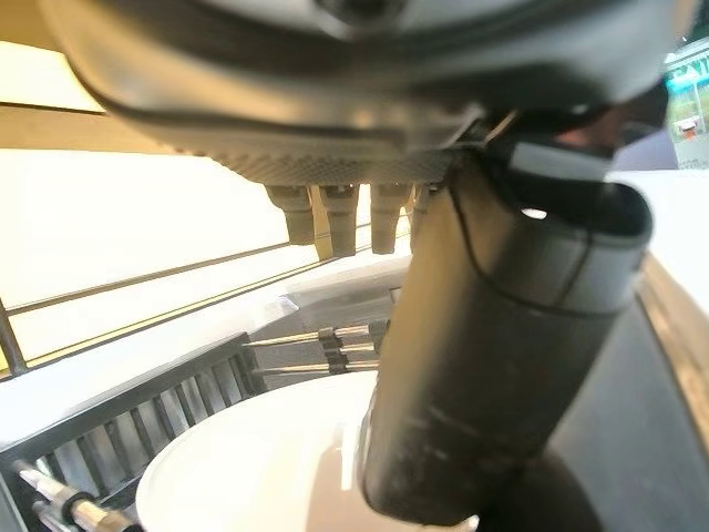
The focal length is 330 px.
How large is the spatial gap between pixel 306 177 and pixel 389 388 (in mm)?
52

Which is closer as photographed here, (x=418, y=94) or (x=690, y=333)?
(x=418, y=94)

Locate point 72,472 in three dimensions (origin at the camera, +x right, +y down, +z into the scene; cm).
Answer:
(-22.6, 14.5, 25.3)

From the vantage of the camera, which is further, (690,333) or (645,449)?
(690,333)

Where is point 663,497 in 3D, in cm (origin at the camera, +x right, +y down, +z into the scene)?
(4.6, 3.4, 5.3)

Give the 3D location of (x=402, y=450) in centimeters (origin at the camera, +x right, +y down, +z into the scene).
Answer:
(0.7, 3.6, 7.3)

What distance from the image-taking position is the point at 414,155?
0.06m

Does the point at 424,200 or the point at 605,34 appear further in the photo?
the point at 424,200

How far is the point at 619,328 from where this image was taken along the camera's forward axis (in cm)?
7.1

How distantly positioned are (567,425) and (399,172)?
0.193 ft

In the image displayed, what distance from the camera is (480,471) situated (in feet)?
0.22

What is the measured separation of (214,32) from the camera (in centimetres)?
4.1

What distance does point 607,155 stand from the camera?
0.05 meters

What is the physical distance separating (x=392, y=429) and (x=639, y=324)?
0.227ft

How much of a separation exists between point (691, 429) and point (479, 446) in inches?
1.24

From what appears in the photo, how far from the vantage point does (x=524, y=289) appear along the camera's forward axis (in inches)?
1.95

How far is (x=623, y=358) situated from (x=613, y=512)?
0.082 feet

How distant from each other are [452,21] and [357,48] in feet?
0.04

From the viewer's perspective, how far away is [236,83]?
46 millimetres

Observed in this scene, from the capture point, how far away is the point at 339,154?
62 millimetres

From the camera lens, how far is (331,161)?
0.07 metres
